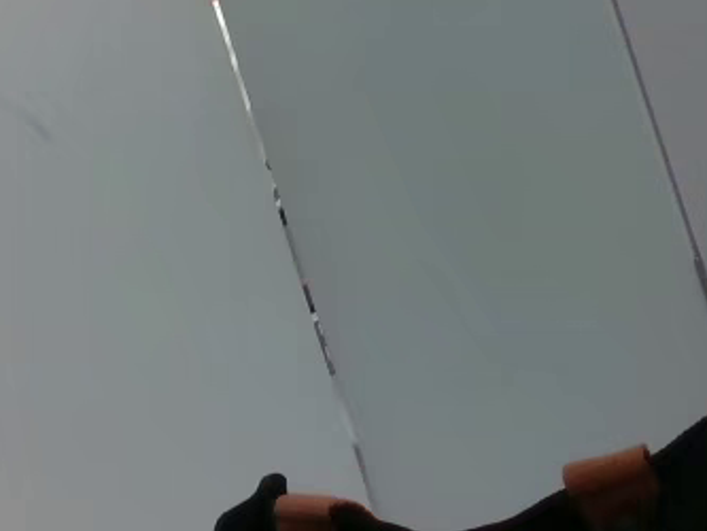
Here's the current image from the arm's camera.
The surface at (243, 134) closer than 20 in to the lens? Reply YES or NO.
NO.
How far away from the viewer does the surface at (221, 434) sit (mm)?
Close to 951 mm.
